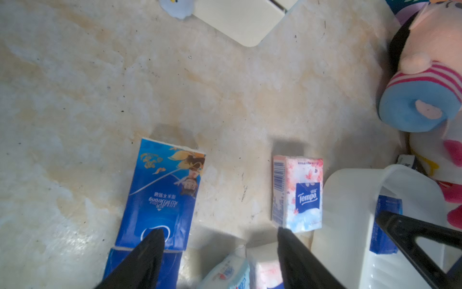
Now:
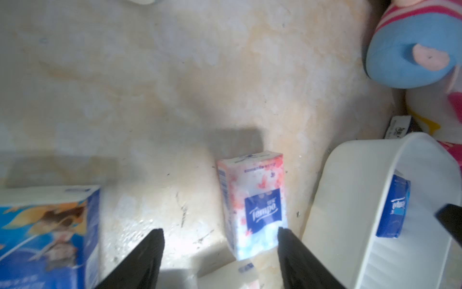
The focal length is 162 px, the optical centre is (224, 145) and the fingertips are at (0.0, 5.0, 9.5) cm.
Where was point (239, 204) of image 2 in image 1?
[292, 187]
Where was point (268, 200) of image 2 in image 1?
[311, 189]
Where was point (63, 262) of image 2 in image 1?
[189, 191]
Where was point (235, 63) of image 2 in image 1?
[291, 91]
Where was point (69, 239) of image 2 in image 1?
[196, 177]
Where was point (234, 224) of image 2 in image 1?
[286, 202]
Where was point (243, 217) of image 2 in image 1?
[294, 197]
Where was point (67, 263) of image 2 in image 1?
[191, 193]
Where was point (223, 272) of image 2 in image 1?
[267, 247]
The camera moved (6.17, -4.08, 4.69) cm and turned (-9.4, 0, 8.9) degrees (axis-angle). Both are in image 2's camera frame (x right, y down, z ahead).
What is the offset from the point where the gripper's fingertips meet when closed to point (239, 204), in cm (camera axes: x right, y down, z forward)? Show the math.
Match in image 1: (292, 187)
Lens distortion: small
With the camera's turn undone = (292, 187) rotated by (9.4, 0, -8.9) degrees = (294, 149)
Shift in x = 294 − 239 = 55 px
Pixels from centre = 294 − 224 = 70 px
Depth = (focal length × move right − pixels from centre × move ahead) / shift = (162 × 6.17 − 70 × 4.69) / 55 = (999.54 − 328.3) / 55 = 671.24 / 55 = 12.2 cm
Right of the camera ≈ 1.2 cm
Down from the camera ≈ 4.2 cm
Offset = (right, down, depth) − fingertips = (1.2, 4.2, 12.2) − (0.0, 5.0, 9.5) = (1.2, -0.8, 2.7) cm
Is that point where the fingertips would close? no
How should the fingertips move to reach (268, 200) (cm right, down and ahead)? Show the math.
Match in image 1: (311, 189)
Lens distortion: small
With the camera's turn undone = (311, 189) rotated by (9.4, 0, -8.9) degrees = (313, 148)
Shift in y = 148 − 200 = -52 px
Pixels from centre = 148 − 145 = 3 px
Depth = (focal length × move down − pixels from centre × move ahead) / shift = (162 × (-4.08) − 3 × 4.69) / (-52) = (-660.96 − 14.07) / (-52) = -675.03 / (-52) = 13.0 cm
Right of the camera ≈ 3.6 cm
Down from the camera ≈ 4.1 cm
Offset = (right, down, depth) − fingertips = (3.6, 4.1, 13.0) − (0.0, 5.0, 9.5) = (3.6, -0.9, 3.5) cm
Is that point where the fingertips would close? no
